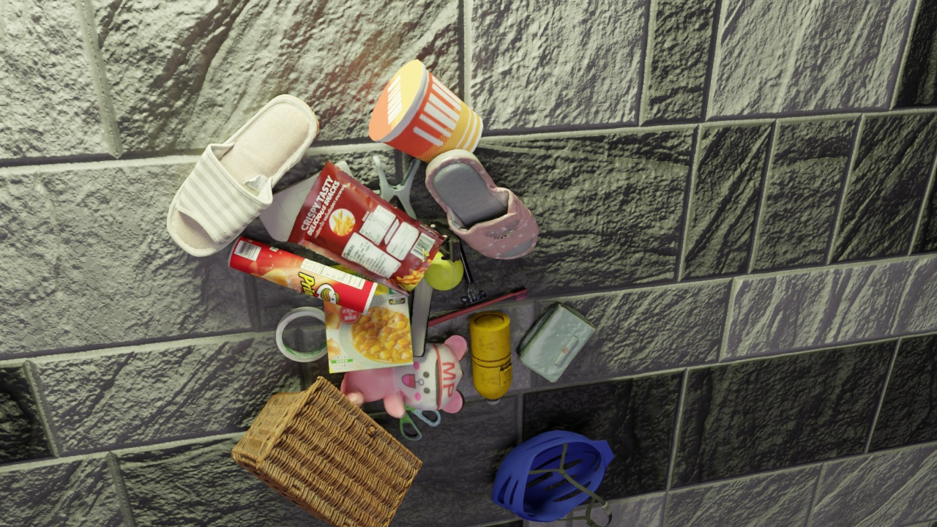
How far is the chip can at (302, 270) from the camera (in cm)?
100.7
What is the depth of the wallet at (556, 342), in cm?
119.9
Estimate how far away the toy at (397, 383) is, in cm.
112.4
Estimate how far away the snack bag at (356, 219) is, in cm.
99.9
